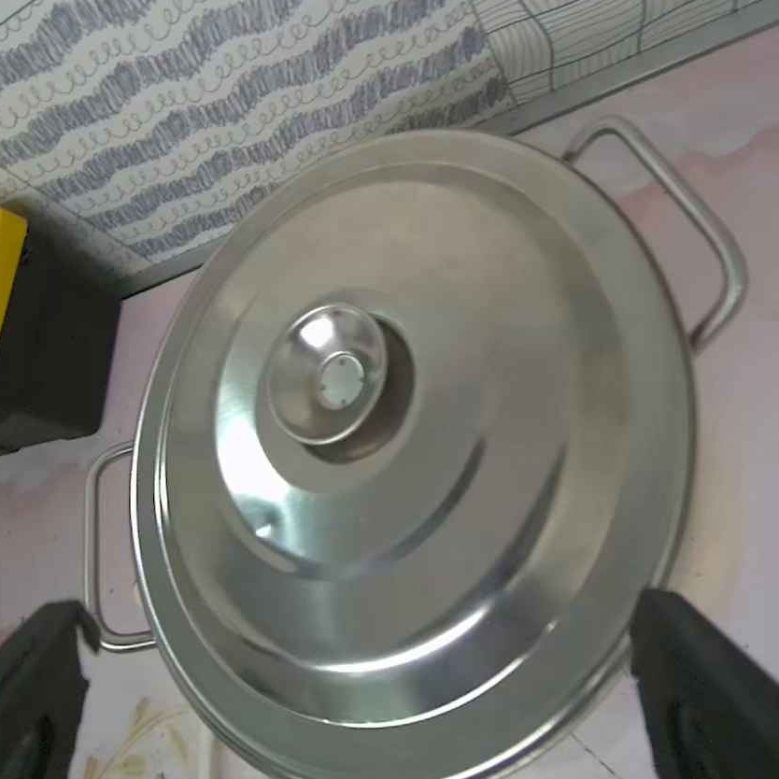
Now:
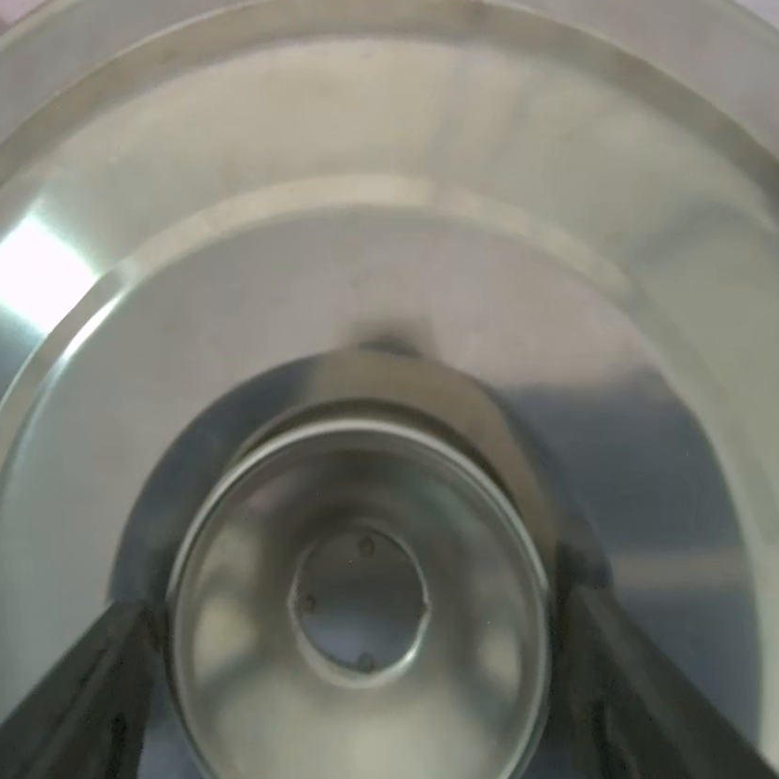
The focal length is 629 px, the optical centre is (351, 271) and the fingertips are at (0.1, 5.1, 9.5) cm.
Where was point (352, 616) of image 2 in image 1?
[337, 388]
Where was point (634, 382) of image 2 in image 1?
[429, 275]
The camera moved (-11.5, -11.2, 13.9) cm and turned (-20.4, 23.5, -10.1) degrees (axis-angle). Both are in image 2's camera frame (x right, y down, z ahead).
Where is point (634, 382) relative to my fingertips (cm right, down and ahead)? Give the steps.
Same point in image 1: (429, 275)
Lens distortion: small
Corrected for the turn = (429, 275) rotated by (20.4, -23.5, 10.1) degrees = (180, 26)
Parallax in x = 180 - 634 = -454 px
Pixels from centre = 180 - 351 = -171 px
Depth = (focal length × move right - pixels from centre × move ahead) / parallax = (629 × (-11.5) - (-171) × 13.9) / (-454) = (-7233.5 - (-2376.9)) / (-454) = -4856.6 / (-454) = 10.7 cm
Right of the camera = (x - centre x) × depth / focal length = (634 - 351) × 10.7 / 629 = 4.8 cm
Down from the camera = (y - centre y) × depth / focal length = (382 - 271) × 10.7 / 629 = 1.9 cm
Offset = (right, down, depth) - fingertips = (4.8, 1.9, 10.7) - (0.1, 5.1, 9.5) = (4.7, -3.2, 1.2) cm
Would closing now pinch that exact spot? no
